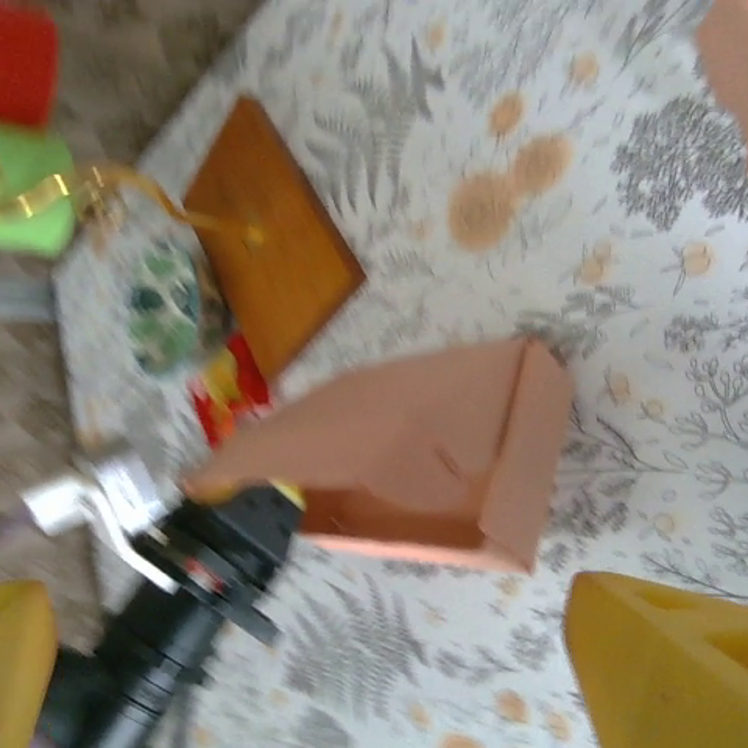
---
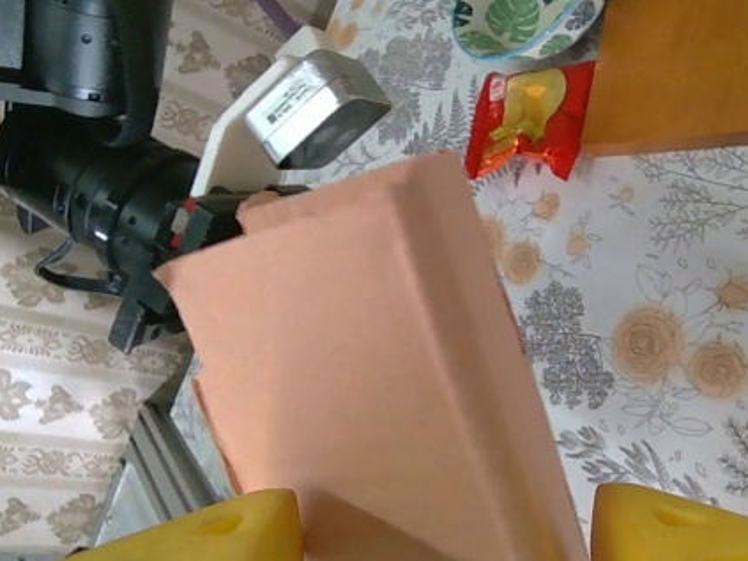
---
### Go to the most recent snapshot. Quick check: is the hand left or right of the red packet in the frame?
left

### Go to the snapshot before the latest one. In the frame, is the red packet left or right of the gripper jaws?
left

